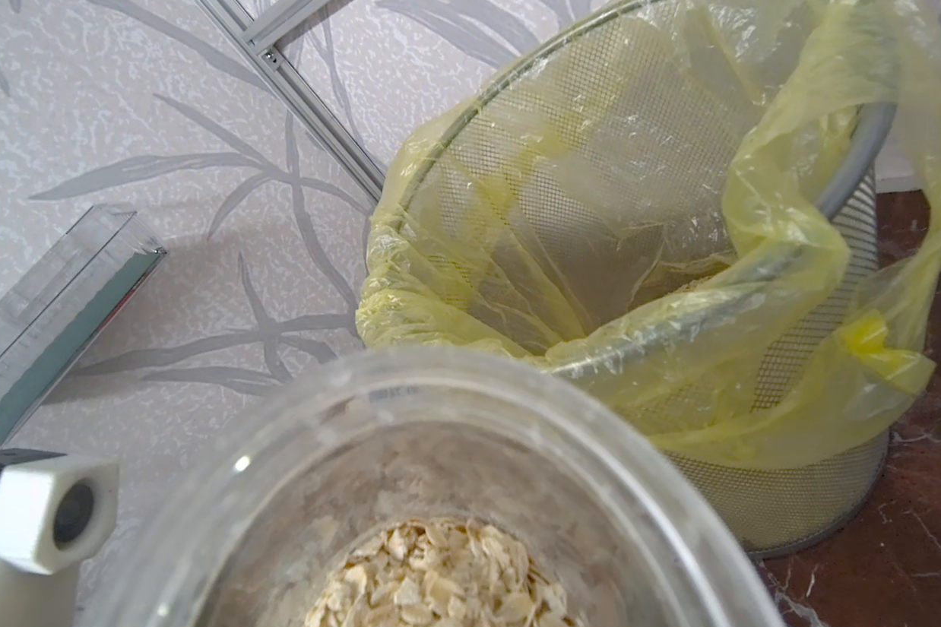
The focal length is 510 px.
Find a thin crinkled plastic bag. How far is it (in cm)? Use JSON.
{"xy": [603, 227], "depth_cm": 43.9}
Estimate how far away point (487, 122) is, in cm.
38.6
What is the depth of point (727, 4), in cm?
27.8
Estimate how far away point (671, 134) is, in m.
0.375
